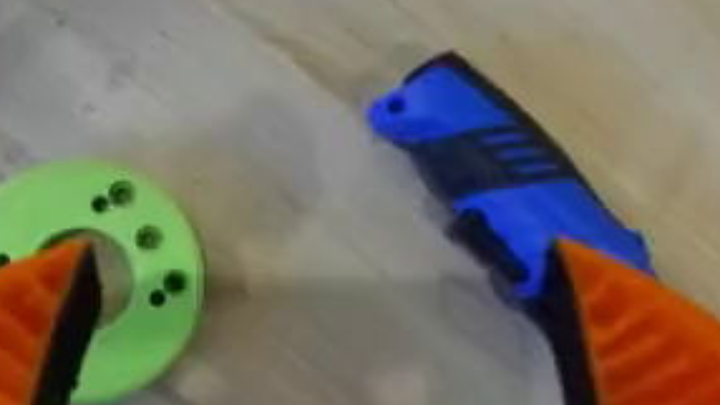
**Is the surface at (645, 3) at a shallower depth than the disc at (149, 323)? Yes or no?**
No.

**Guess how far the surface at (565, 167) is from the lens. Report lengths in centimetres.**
36 cm.

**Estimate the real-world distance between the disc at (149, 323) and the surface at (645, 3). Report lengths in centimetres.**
25 cm.

